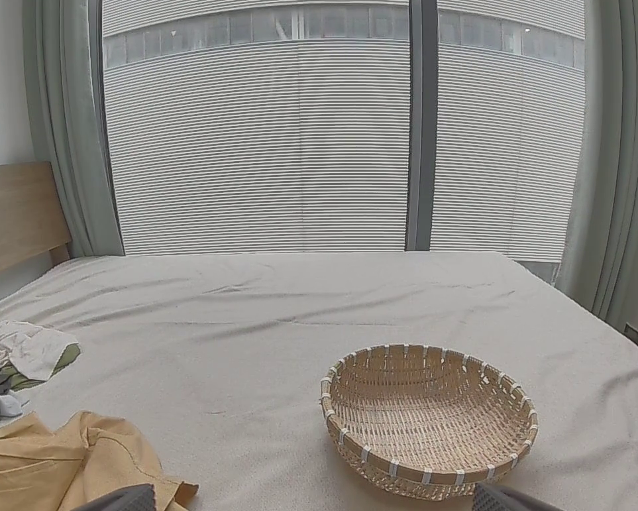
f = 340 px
| range to the surface at (382,107) (m) | 1.42 |
| Euclidean distance the surface at (465,118) to the surface at (195,453) (m) | 1.45 |
| the surface at (465,118) or the surface at (236,236) nearer camera | surface at (465,118) |
| d(the surface at (236,236), the surface at (153,28)) (m) | 1.02 |
